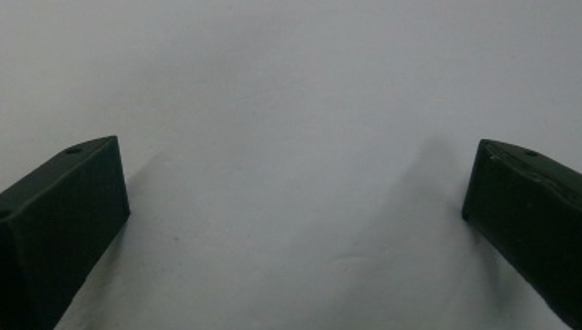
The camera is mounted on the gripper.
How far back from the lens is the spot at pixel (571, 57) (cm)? 12.8
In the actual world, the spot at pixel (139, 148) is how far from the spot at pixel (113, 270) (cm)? 3.5
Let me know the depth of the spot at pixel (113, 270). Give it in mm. 89
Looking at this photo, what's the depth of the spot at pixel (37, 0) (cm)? 12.1
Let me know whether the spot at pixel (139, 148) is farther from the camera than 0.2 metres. No
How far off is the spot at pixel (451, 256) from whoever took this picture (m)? 0.097
